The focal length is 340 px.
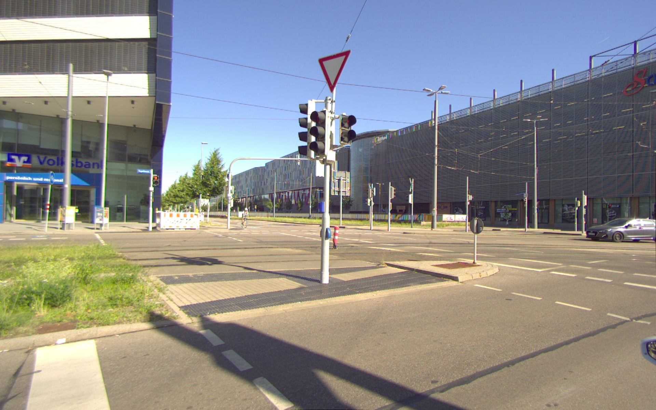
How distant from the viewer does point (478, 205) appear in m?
67.8

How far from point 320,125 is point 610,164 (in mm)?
58540

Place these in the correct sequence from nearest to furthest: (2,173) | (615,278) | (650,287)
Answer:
(650,287)
(615,278)
(2,173)

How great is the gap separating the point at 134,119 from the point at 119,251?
2261cm

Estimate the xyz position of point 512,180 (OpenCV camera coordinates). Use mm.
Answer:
(33066, -4774, 61063)

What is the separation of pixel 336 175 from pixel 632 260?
952 inches

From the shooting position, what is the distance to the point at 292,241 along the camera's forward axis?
14374 mm

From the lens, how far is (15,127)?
26318 mm

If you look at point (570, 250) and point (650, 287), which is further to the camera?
point (570, 250)

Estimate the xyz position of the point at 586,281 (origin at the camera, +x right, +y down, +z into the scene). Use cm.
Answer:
(532, 148, 699)

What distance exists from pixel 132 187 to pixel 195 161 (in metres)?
9.06

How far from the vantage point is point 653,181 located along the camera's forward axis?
145ft

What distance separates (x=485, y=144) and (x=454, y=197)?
12200 millimetres

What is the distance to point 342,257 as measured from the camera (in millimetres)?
9672

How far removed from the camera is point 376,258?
31.4 ft

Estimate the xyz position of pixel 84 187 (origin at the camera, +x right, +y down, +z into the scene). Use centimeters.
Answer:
(-2324, -184, 3174)

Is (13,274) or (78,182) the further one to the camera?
(78,182)

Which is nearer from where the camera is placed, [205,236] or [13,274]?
[13,274]

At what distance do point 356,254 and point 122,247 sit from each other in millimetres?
7790

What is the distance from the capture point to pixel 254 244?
12.8 m

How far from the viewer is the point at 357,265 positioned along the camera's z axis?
8087 millimetres

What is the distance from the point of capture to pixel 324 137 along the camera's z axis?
21.6ft

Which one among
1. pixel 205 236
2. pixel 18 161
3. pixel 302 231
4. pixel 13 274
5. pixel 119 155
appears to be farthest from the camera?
pixel 119 155
